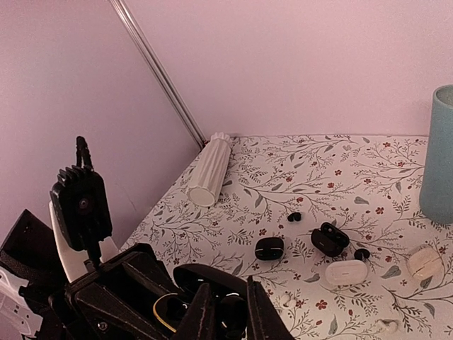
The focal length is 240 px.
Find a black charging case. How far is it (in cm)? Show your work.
Position in the image: (270, 248)
Endpoints: (255, 248), (284, 248)
Span in the image = 284 - 255 = 29 px
True span: about 5.2 cm
Distance from the camera = focal length * true span / span in the image = 240 * 5.2 / 29 = 43.0 cm
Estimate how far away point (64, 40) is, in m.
0.525
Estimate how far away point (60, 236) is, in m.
0.143
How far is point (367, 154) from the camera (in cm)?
49.3
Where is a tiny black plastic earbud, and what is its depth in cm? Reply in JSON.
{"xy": [362, 254], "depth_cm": 33.1}
